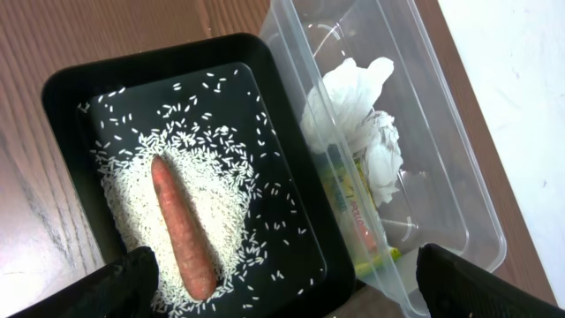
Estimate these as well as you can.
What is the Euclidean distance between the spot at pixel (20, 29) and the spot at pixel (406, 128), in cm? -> My estimate is 37.4 centimeters.
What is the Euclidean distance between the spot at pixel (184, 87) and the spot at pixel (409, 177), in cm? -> My estimate is 26.8 centimeters.
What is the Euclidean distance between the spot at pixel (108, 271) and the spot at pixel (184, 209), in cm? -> My estimate is 17.6 centimeters.
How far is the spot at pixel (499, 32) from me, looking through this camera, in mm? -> 373 millimeters from the camera.
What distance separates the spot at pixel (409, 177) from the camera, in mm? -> It's roughly 339 millimeters from the lens.
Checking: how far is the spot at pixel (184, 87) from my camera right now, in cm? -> Maybe 27.8 centimeters.
